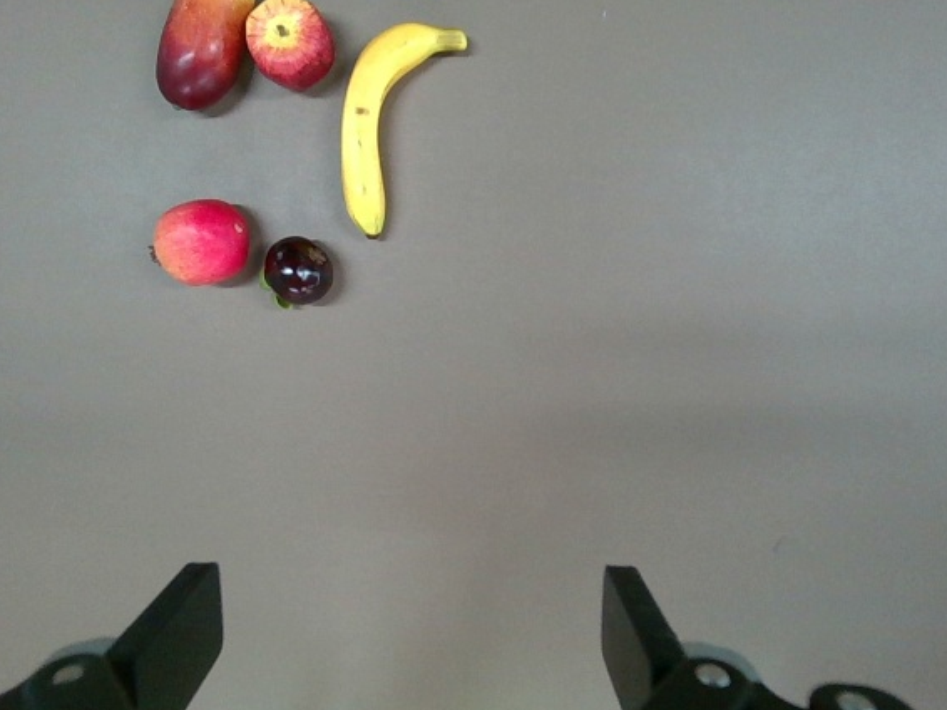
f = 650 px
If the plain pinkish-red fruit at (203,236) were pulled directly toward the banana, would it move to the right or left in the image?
right

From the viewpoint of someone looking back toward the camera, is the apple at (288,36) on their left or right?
right

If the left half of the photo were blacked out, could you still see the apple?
no

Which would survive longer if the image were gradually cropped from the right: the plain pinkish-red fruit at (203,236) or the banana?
the plain pinkish-red fruit

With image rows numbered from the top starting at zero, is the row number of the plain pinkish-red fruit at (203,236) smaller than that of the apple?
no

